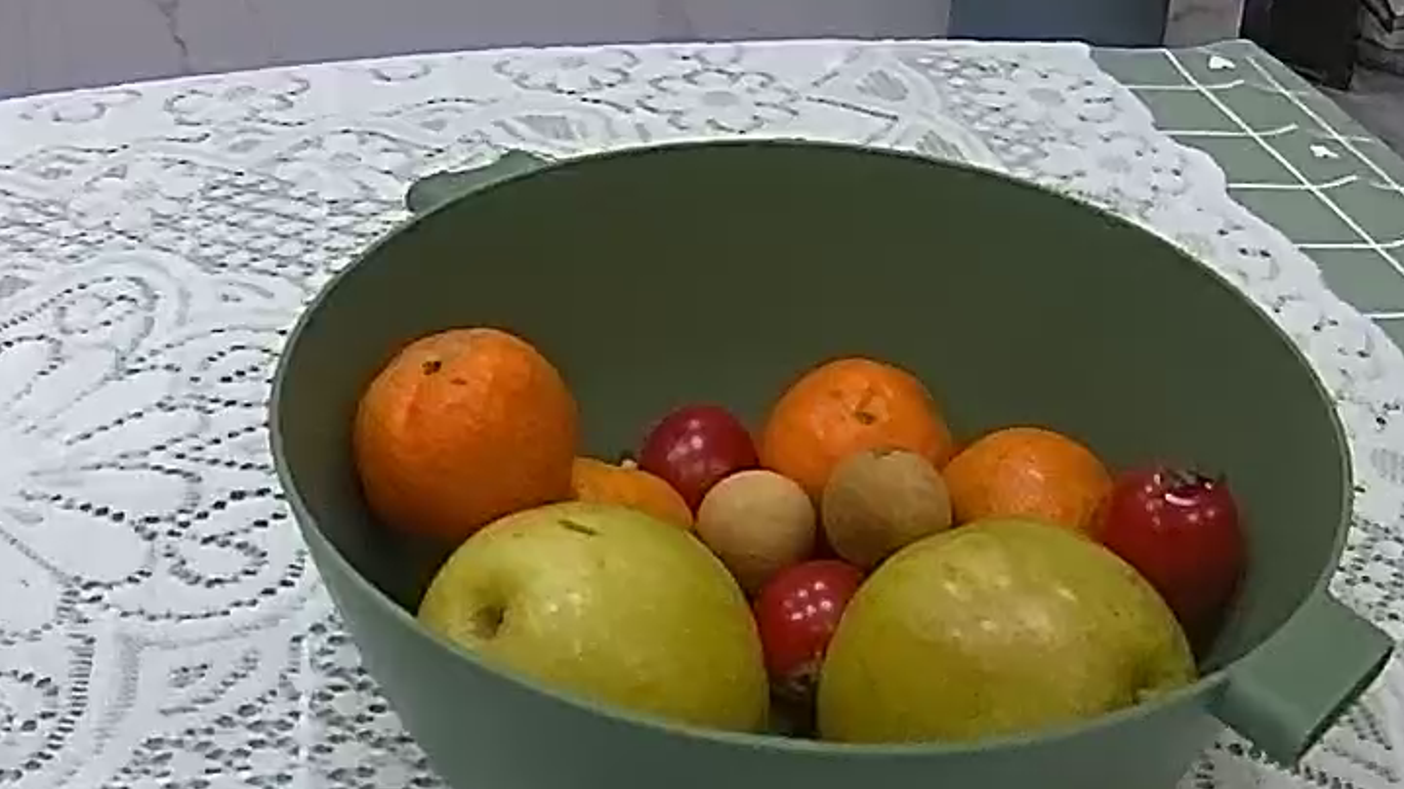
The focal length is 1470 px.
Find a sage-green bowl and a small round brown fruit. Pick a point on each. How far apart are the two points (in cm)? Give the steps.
Sage-green bowl: at (672, 270), depth ≈ 34.3 cm
Small round brown fruit: at (879, 500), depth ≈ 29.7 cm
Offset in the image plane ≈ 6.9 cm
Depth offset = 34.3 − 29.7 = 4.6 cm
Distance = √(offset in the image plane² + depth offset²) = √(6.9² + 4.6²) = 8.3 cm
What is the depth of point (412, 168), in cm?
52.1
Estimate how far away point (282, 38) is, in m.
1.588
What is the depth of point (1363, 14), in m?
1.758
